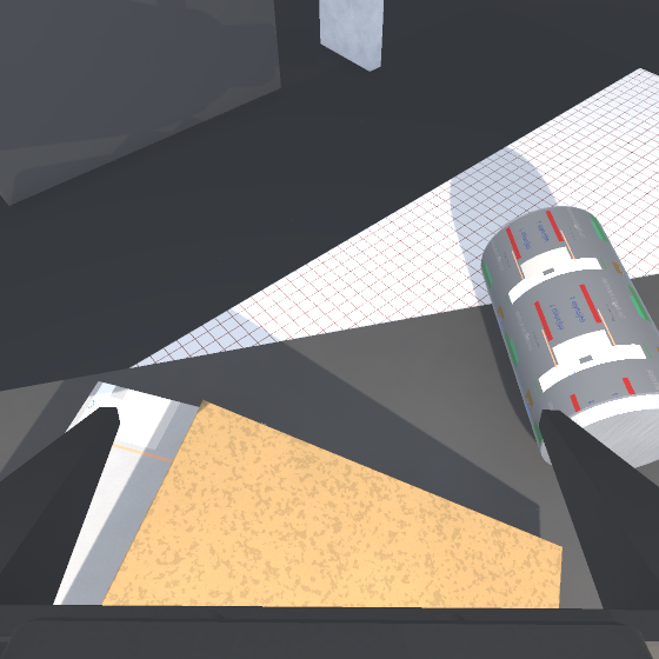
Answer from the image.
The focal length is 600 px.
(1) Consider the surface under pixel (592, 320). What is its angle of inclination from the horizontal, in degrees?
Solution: approximately 14 deg
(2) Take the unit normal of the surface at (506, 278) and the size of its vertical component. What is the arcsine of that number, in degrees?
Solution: approximately 25 deg
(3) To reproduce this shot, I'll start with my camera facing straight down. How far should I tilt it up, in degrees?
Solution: approximately 39 deg
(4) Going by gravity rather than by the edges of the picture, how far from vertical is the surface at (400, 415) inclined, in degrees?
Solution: approximately 90 deg
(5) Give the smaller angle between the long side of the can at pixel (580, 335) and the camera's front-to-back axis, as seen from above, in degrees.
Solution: approximately 3 deg
